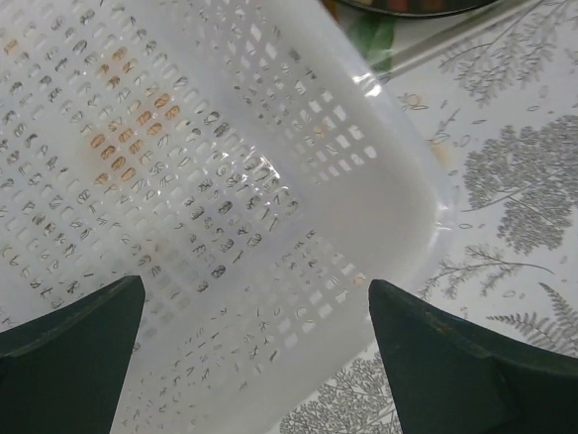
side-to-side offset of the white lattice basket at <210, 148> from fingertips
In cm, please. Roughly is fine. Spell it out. Three centimetres left.
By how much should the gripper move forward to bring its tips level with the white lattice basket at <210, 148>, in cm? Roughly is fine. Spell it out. Thirteen centimetres.
